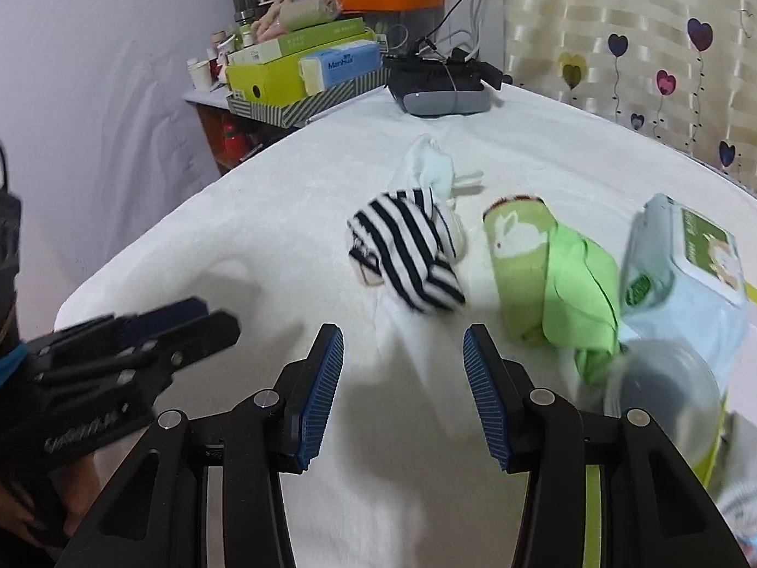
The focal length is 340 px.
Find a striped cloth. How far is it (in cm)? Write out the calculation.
Position in the image: (400, 238)
Edge pixels: (389, 193), (413, 309)
Size in pixels = √((413 − 389)² + (309 − 193)²) = 118 px
Physical size ≈ 6.5 cm
Depth = focal length × physical size ÷ size in pixels = 340 × 6.5 ÷ 118 = 18.7 cm
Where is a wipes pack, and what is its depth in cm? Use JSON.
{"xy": [682, 283], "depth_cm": 13.9}
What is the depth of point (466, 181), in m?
0.281
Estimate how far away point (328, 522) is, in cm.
12.8
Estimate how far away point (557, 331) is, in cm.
17.2
